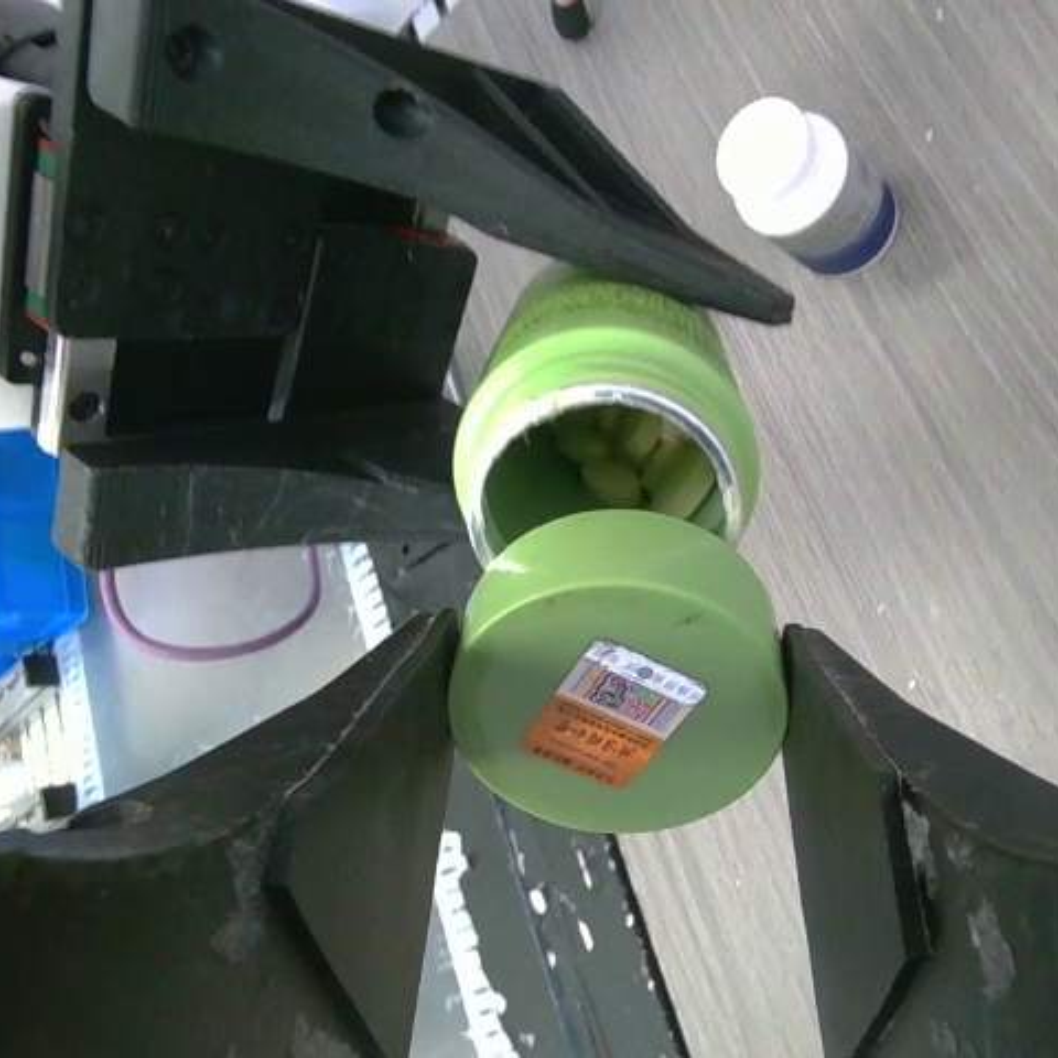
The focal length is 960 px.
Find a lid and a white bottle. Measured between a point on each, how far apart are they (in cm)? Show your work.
Lid: at (620, 673), depth ~ 13.0 cm
White bottle: at (814, 199), depth ~ 37.5 cm
Gap in the image plane ~ 16.7 cm
Depth gap = 37.5 - 13.0 = 24.5 cm
Total distance = sqrt(gap in the image plane**2 + depth gap**2) = sqrt(16.7**2 + 24.5**2) = 29.7 cm
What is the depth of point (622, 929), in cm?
47.1
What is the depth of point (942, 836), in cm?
7.2
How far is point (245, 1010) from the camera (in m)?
0.068
